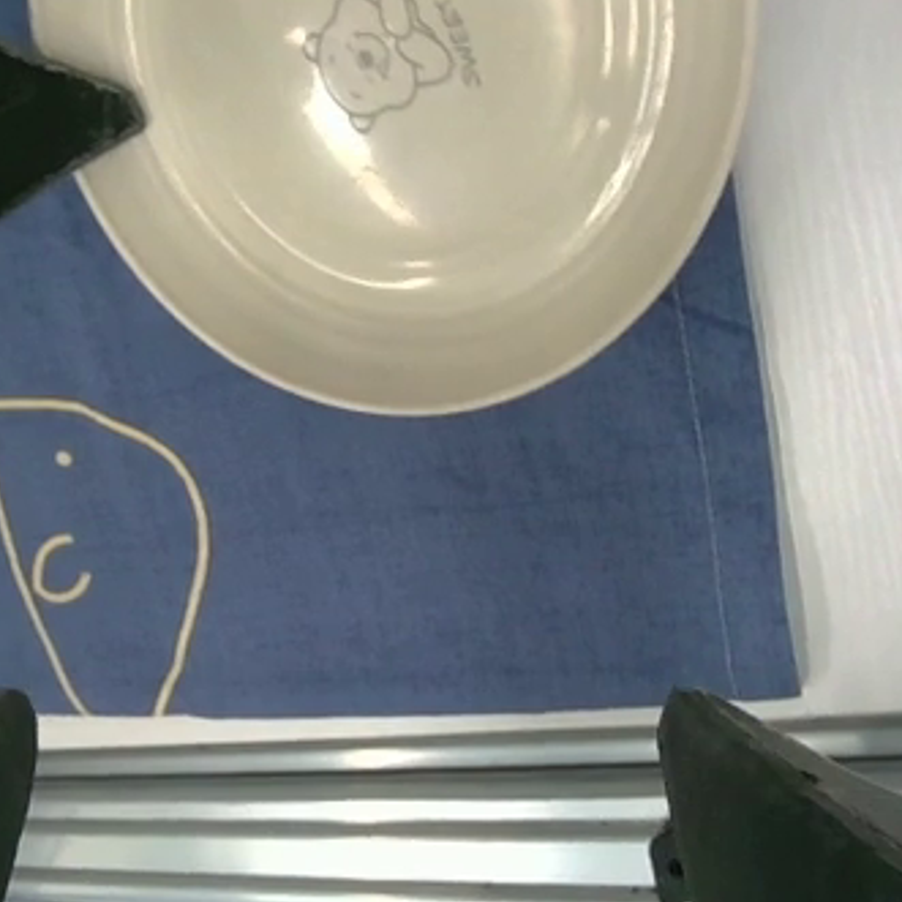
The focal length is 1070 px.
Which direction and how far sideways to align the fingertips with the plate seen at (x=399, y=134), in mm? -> 13 mm to the right.
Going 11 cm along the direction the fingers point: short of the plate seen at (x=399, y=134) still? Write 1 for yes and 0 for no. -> 1
